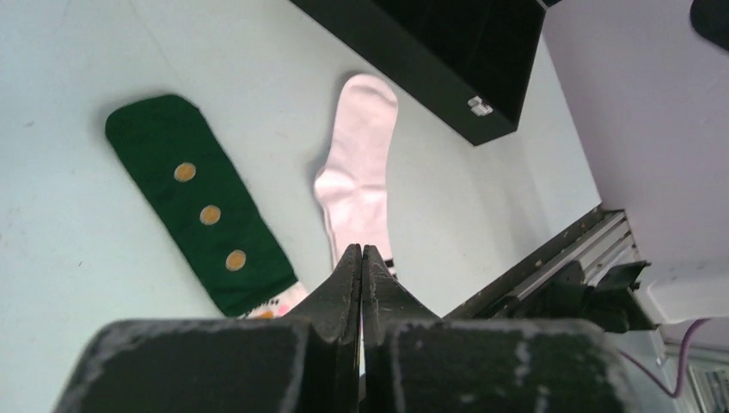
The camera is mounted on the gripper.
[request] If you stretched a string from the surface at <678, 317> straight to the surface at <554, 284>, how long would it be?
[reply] About 16.6 cm, straight-line.
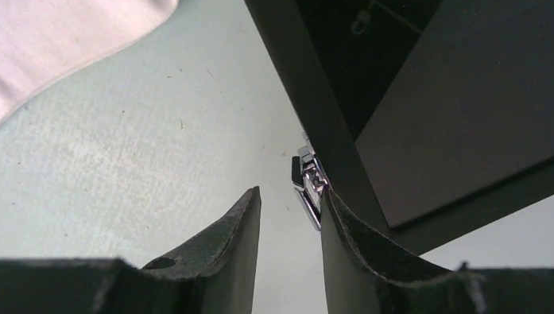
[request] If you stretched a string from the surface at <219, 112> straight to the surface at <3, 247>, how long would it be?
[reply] About 19.8 cm, straight-line.
